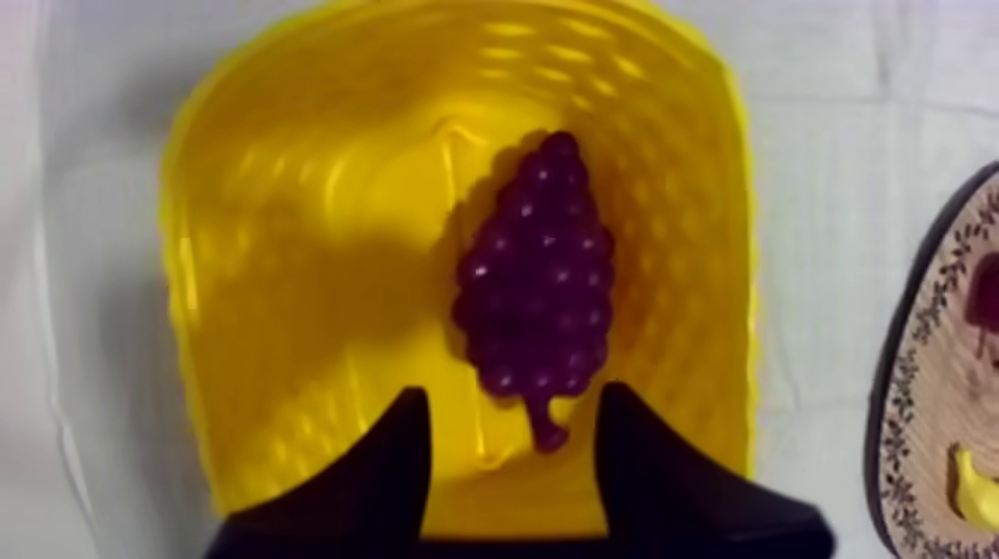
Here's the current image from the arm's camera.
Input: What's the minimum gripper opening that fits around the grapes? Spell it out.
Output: sixty-eight millimetres
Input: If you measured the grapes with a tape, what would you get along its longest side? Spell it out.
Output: one hundred twenty-one millimetres
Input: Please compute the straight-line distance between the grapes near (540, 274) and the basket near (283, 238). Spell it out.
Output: one hundred sixteen millimetres
